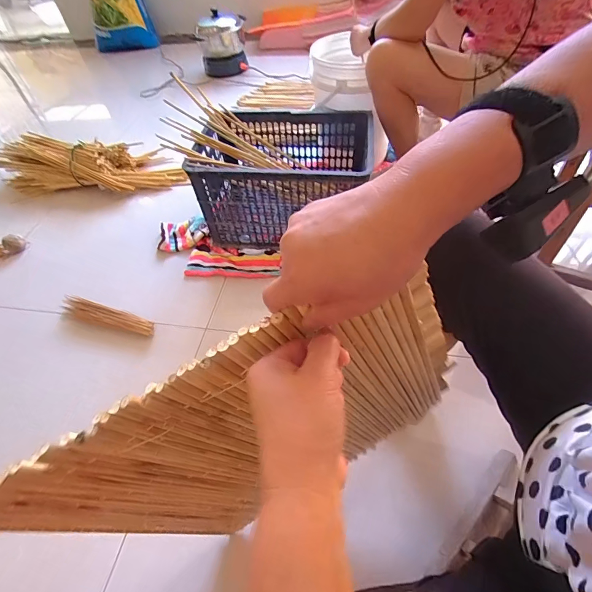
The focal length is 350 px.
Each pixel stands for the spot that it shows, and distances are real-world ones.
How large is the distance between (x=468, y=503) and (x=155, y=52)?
2702 millimetres

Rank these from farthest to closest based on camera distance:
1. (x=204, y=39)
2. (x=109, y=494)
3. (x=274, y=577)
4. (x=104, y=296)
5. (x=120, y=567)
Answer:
(x=204, y=39) → (x=104, y=296) → (x=120, y=567) → (x=109, y=494) → (x=274, y=577)

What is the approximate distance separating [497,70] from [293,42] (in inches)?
55.18

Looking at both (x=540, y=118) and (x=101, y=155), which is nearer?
(x=540, y=118)

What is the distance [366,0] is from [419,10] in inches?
10.71

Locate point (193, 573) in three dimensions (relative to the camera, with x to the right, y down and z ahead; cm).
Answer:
(-18.5, 50.4, 62.7)

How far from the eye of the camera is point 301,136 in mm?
1082

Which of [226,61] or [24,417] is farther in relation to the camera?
[226,61]

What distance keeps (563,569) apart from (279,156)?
3.574 feet

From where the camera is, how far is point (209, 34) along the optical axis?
171.5 centimetres

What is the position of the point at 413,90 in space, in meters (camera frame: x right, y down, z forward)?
(0.304, -0.530, 0.893)

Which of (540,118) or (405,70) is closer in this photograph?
(540,118)

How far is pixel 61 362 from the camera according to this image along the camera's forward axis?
0.921 m

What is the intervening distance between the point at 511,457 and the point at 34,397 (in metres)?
1.093

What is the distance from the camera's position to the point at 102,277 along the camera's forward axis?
3.538 ft

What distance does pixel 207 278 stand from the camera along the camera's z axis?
3.406 feet

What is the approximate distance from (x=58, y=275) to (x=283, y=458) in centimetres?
117.3

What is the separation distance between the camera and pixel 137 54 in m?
2.248

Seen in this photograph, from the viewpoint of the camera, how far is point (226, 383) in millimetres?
289

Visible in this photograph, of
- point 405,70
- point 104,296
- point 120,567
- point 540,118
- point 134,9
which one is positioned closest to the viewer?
point 540,118

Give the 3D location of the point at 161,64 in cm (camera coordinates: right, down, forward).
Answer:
(-87.4, -151.0, 225.2)

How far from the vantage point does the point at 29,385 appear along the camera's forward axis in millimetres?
900

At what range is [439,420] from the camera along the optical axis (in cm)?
77.3
